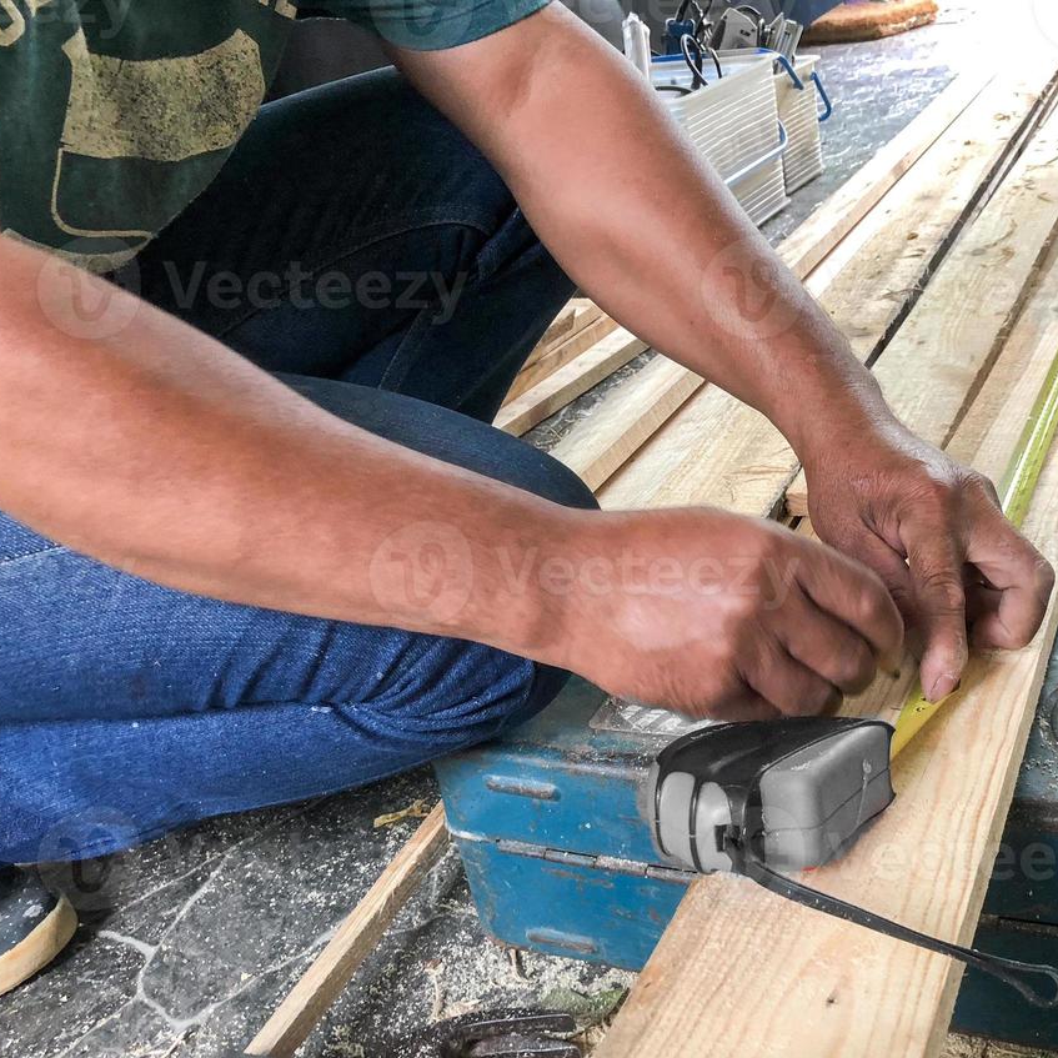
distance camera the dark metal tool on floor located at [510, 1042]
0.968 meters.
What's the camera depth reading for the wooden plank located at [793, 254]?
1.643 meters.
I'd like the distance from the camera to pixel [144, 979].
1.042 meters.
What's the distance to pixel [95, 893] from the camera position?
1.105 meters.
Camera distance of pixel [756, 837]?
0.801 meters.
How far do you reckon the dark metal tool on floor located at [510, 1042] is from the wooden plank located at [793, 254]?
0.934 meters.
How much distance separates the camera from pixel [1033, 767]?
0.888 meters.
